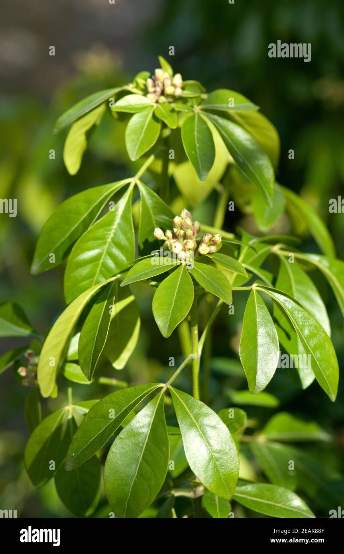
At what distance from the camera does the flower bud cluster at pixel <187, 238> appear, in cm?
38.7 cm
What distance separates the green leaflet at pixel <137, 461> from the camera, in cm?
36.0 cm
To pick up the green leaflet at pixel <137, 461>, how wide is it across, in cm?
2.7 cm
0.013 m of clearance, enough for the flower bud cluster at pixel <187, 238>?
nope
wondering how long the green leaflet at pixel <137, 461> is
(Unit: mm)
59 mm
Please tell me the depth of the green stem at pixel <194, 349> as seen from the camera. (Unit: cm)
39.3 cm
